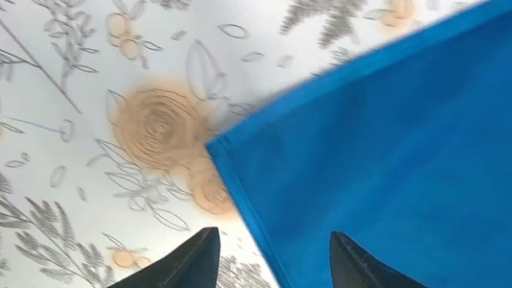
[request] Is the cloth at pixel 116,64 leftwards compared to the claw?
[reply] Yes.
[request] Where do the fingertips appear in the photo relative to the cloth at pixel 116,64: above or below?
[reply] Below.
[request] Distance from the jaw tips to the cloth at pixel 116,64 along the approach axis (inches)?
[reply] 2.7 inches.
